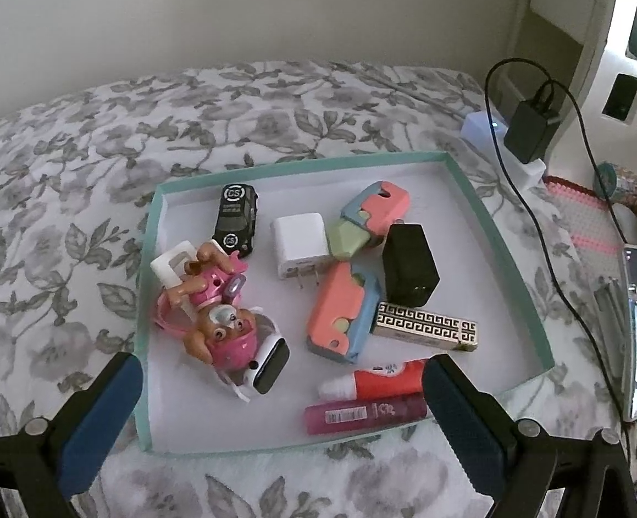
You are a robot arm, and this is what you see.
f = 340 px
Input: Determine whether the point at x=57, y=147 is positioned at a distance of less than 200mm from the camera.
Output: No.
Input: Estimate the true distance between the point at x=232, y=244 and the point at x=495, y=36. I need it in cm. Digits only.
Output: 61.0
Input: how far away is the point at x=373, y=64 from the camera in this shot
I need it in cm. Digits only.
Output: 49.1
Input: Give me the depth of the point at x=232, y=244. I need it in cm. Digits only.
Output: 26.1
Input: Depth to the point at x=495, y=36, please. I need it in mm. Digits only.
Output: 469
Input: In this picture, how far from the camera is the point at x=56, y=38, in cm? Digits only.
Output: 39.5
